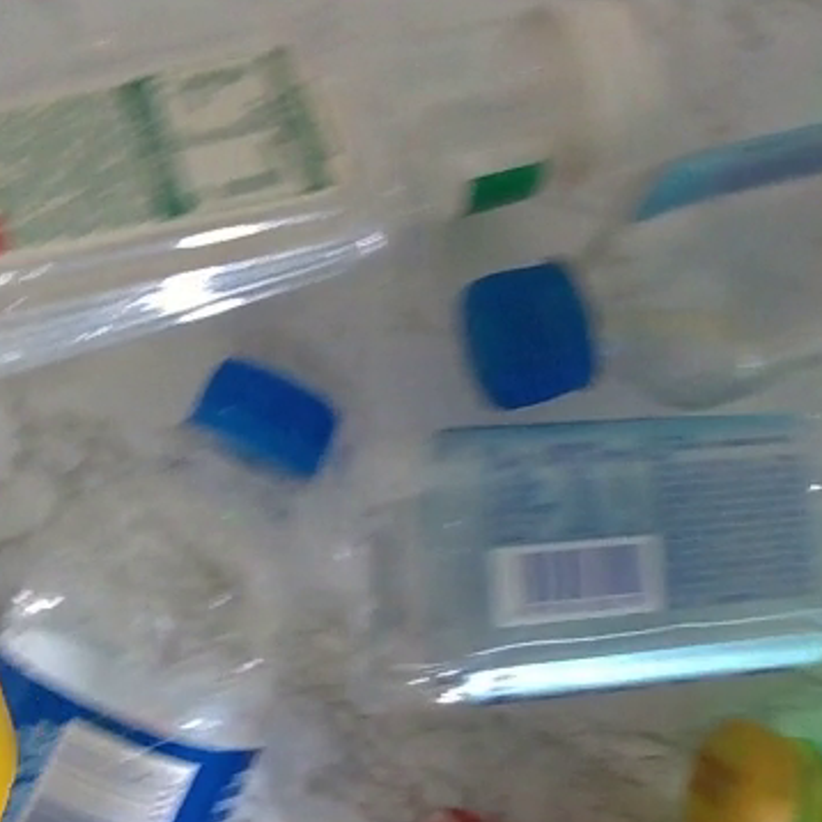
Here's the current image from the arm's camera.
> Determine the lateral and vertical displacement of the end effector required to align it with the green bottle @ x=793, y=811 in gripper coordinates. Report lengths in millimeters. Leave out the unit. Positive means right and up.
74, -91
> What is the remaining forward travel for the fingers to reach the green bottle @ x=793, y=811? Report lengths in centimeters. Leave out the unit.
6.0
